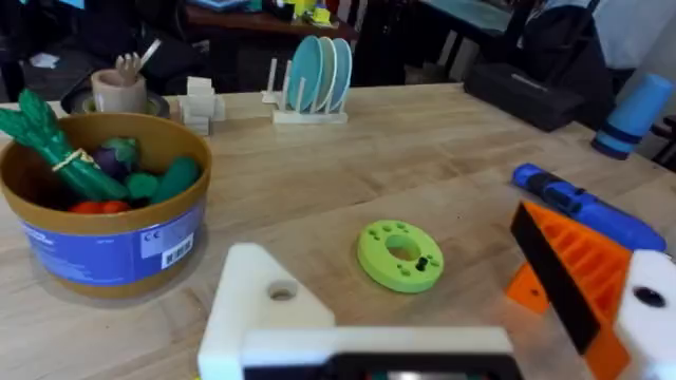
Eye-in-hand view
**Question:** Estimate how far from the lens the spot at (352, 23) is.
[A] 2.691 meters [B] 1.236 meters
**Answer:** A

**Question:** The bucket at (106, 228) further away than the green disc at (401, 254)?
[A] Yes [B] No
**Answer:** B

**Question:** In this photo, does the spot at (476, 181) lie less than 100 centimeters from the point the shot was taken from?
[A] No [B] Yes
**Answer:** B

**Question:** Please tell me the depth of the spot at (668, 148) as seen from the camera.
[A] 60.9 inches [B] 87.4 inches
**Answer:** A

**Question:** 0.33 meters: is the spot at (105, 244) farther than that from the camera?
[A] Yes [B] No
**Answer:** B

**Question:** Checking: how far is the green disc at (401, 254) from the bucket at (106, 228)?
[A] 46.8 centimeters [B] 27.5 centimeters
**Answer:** B

